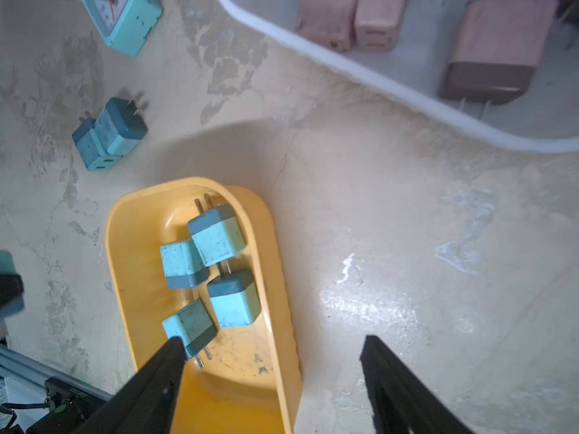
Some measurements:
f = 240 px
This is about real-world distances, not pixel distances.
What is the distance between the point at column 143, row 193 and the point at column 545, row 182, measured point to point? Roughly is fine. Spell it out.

twenty-nine centimetres

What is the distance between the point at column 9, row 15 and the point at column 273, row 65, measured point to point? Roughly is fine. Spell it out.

forty-four centimetres

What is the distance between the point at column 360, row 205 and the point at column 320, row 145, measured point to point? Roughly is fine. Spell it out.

six centimetres

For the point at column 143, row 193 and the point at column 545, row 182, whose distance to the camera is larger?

the point at column 143, row 193

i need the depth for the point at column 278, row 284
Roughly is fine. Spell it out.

twenty-one centimetres

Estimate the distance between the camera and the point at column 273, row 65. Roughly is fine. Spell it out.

twenty-one centimetres

